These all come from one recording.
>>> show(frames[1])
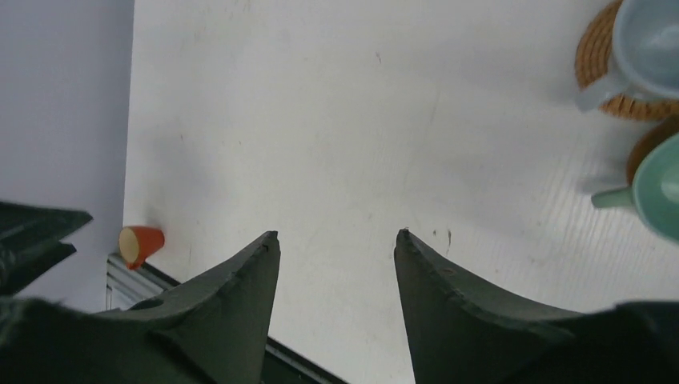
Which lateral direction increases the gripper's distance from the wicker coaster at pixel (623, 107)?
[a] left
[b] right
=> a
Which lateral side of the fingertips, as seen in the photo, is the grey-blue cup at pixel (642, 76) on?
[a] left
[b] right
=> b
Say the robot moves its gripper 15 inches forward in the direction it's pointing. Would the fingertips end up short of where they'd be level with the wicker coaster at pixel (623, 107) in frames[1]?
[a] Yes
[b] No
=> b
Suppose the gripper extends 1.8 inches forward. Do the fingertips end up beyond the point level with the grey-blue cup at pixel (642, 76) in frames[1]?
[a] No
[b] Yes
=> a
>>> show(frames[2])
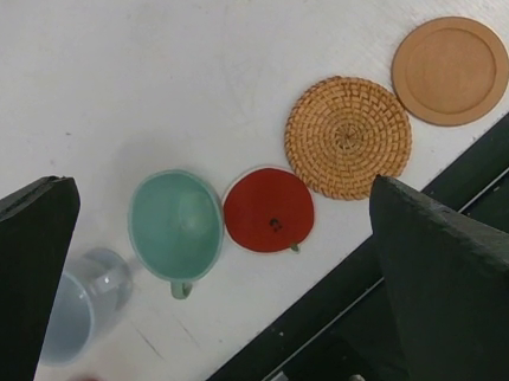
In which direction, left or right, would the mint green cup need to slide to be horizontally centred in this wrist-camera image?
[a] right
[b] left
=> a
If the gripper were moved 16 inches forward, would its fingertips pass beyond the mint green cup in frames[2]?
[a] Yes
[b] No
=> a
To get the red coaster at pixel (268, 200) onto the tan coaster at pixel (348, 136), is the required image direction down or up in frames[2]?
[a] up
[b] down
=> a
